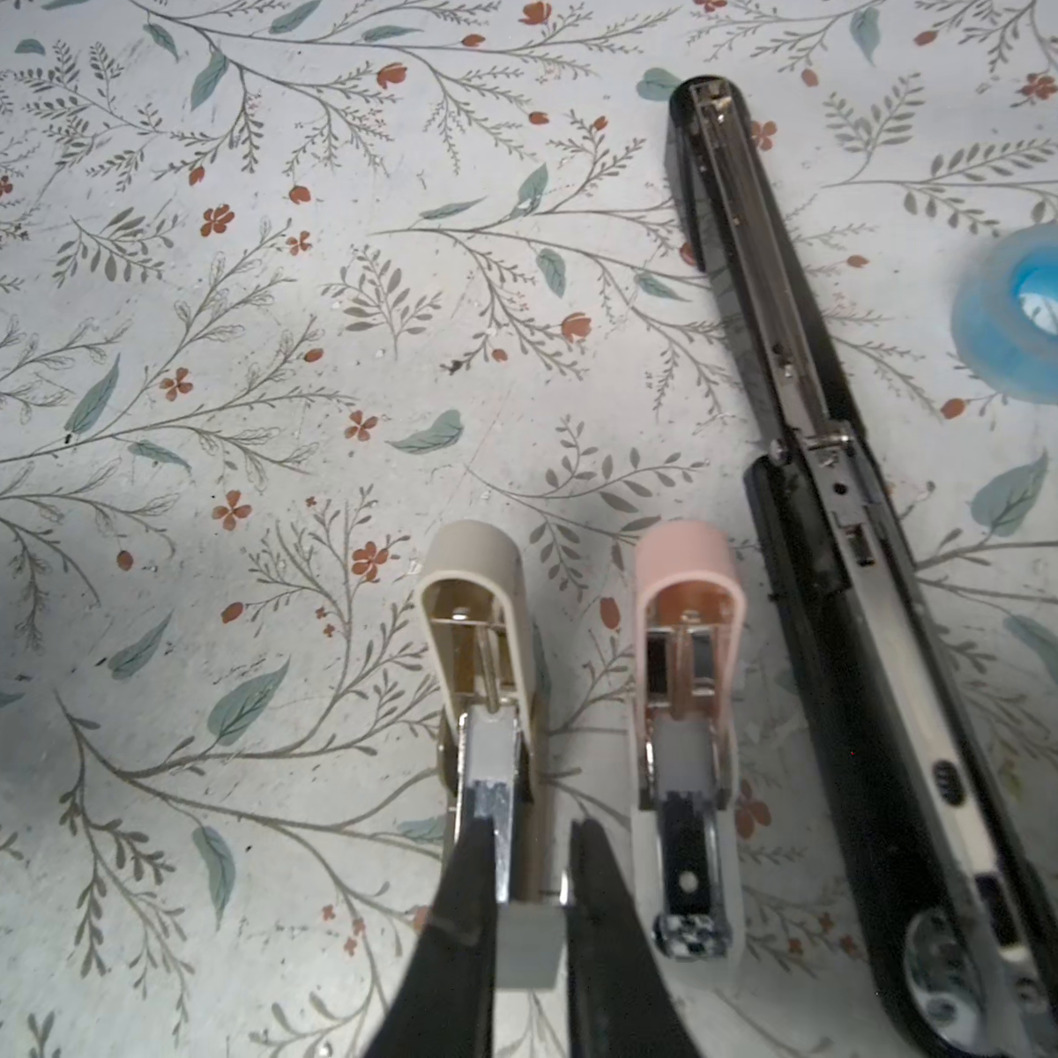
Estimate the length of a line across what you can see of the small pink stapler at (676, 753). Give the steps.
Actual size ≈ 2.6 cm
Edge pixels: (630, 753), (736, 753)
Size in pixels = 736 − 630 = 106 px
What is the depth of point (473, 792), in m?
0.156
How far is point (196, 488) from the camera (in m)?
0.223
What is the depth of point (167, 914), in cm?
17.6
